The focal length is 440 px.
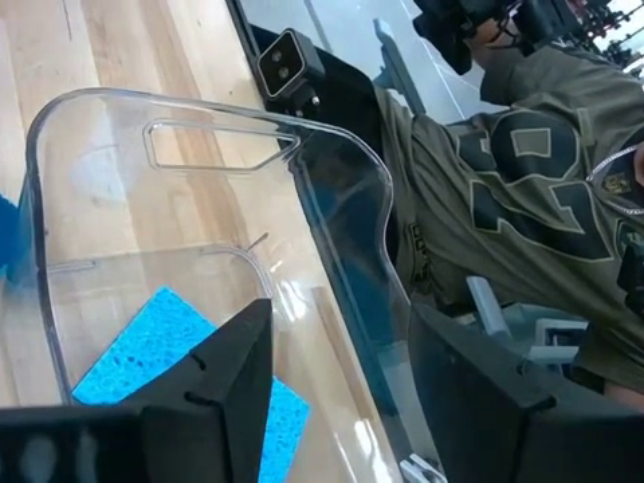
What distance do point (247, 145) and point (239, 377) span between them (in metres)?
0.32

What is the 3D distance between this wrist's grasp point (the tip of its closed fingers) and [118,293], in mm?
158

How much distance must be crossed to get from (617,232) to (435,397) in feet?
2.16

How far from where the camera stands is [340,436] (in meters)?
0.27

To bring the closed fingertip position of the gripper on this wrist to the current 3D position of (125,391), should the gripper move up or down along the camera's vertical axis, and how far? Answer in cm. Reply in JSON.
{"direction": "down", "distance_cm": 4.5}

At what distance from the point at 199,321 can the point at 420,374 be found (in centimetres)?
15.3

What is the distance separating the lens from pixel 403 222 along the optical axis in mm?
740

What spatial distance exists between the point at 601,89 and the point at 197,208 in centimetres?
69.9

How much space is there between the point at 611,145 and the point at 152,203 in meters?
0.68

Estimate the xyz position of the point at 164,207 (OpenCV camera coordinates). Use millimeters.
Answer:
(-100, -22, 273)

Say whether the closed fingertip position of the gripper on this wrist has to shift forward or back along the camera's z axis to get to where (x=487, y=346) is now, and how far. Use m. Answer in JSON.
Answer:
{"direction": "back", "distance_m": 0.029}

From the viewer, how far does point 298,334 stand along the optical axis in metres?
0.29

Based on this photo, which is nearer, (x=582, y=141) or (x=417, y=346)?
(x=417, y=346)

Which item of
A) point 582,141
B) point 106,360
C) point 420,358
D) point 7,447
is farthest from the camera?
point 582,141

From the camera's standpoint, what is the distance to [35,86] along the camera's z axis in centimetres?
25.3

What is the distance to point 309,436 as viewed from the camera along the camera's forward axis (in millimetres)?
254

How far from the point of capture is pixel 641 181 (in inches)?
24.59

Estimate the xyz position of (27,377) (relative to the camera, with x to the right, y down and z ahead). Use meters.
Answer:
(-0.120, 0.056, 0.171)

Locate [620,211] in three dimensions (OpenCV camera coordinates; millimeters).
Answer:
(423, -43, 627)

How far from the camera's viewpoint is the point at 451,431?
0.08m

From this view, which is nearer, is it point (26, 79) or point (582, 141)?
point (26, 79)

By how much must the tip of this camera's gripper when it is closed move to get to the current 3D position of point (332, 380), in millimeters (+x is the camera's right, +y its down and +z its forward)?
(0, 73, 182)

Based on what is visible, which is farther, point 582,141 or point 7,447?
point 582,141

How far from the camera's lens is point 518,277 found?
68.3 cm

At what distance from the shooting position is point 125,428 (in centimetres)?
3.5

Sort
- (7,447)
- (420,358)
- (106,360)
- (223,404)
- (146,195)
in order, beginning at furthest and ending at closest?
1. (146,195)
2. (106,360)
3. (420,358)
4. (223,404)
5. (7,447)

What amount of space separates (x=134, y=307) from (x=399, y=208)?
1.877ft
